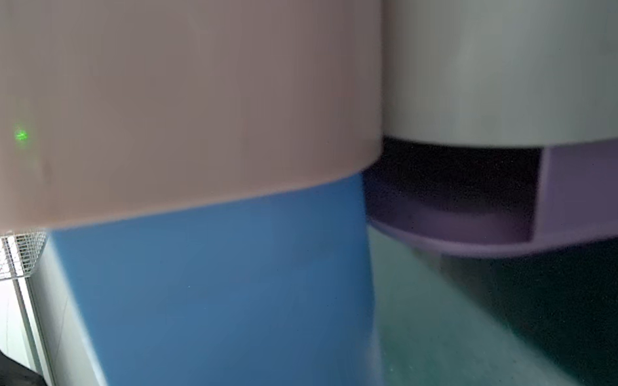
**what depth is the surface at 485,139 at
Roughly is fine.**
It's about 6 centimeters away.

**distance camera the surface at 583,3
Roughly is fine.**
Roughly 6 centimeters.

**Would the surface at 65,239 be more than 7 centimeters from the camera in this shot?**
Nope

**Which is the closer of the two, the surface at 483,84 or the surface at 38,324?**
The surface at 483,84, by the look of it.

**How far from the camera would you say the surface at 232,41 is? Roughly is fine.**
About 5 centimeters.

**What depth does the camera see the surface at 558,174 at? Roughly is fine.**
I'd estimate 7 centimeters.

